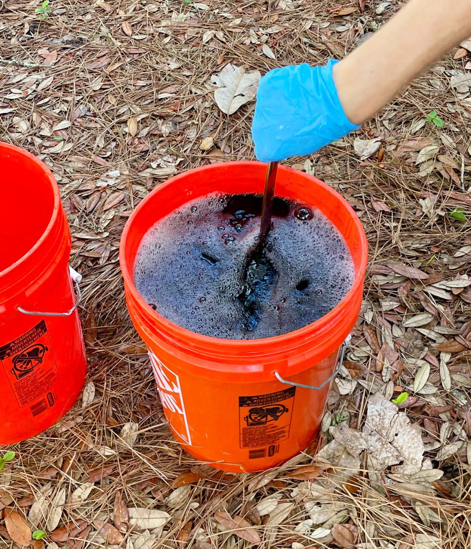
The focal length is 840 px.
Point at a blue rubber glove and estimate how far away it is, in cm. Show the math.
Position in the image: (297, 112)
Opposite edges: (256, 156), (337, 61)
Apparent size = √((337 - 256)² + (156 - 61)²) = 125 px
Actual size ≈ 14.8 cm
Depth = focal length · actual size / apparent size = 840 · 14.8 / 125 = 99.5 cm
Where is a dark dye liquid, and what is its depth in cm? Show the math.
Position in the image: (241, 272)
Opposite edges: (135, 267), (353, 267)
Apparent size = 353 - 135 = 218 px
Actual size ≈ 29.2 cm
Depth = focal length · actual size / apparent size = 840 · 29.2 / 218 = 112.5 cm
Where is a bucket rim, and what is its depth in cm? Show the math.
Position in the image: (262, 340)
Opposite edges: (121, 264), (365, 270)
Apparent size = √((365 - 121)² + (270 - 264)²) = 244 px
Actual size ≈ 28.1 cm
Depth = focal length · actual size / apparent size = 840 · 28.1 / 244 = 96.7 cm
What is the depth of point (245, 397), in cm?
99.9
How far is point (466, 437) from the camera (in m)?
1.18
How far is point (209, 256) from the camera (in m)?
1.15
